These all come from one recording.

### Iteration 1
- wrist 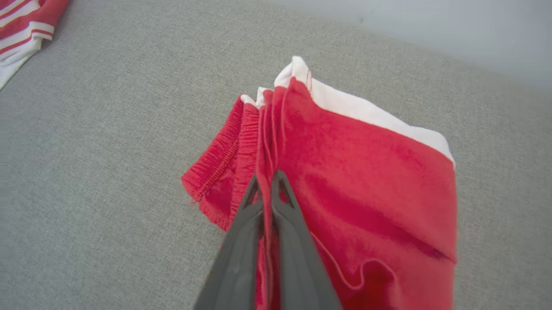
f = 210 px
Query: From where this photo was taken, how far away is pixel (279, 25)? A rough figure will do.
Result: 22 centimetres
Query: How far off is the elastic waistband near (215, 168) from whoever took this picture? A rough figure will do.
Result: 15 centimetres
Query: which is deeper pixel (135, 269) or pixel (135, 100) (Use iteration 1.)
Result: pixel (135, 100)
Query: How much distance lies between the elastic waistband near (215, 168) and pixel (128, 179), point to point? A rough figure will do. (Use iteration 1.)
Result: 9 centimetres

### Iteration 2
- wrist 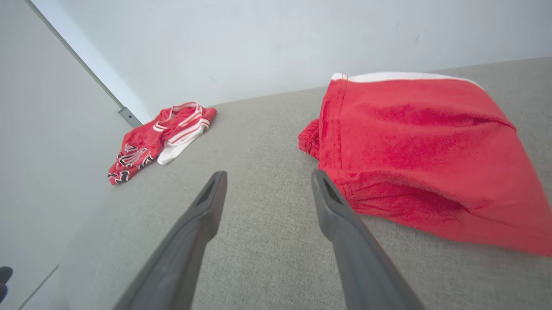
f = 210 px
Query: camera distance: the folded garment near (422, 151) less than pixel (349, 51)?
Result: yes
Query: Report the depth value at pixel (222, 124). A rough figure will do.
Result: 43 centimetres
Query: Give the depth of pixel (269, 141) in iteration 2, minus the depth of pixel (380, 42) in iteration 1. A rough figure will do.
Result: 9 centimetres
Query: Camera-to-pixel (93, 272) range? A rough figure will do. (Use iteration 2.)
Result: 30 centimetres
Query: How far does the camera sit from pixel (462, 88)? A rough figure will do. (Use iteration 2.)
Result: 17 centimetres
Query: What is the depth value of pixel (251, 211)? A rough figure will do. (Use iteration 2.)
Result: 23 centimetres
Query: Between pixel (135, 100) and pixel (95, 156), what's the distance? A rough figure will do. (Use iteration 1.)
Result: 6 centimetres
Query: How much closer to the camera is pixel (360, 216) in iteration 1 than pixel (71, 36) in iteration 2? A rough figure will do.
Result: 69 centimetres
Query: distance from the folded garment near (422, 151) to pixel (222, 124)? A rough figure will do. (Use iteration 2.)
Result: 36 centimetres
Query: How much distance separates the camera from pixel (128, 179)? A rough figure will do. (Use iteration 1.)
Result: 18 centimetres
